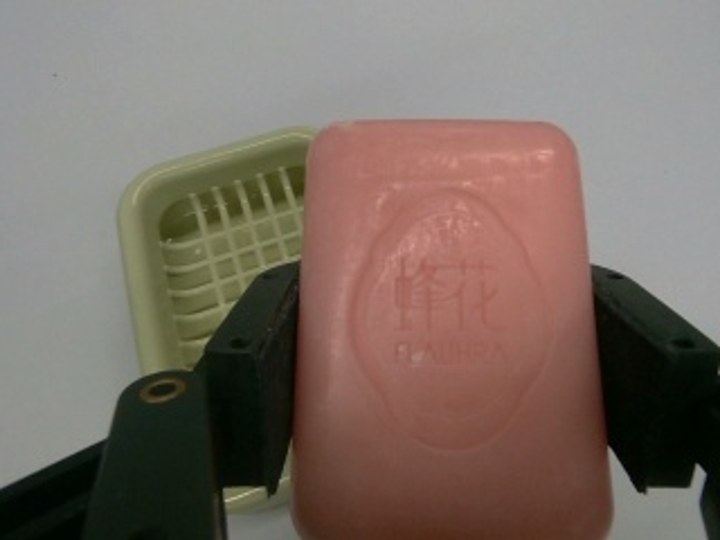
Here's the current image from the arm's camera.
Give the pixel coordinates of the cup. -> not found
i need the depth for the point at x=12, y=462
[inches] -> roughly 6.8 in
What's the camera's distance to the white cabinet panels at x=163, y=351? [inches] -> not found
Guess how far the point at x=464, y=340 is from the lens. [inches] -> roughly 3.1 in
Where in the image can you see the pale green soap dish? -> x=205, y=255
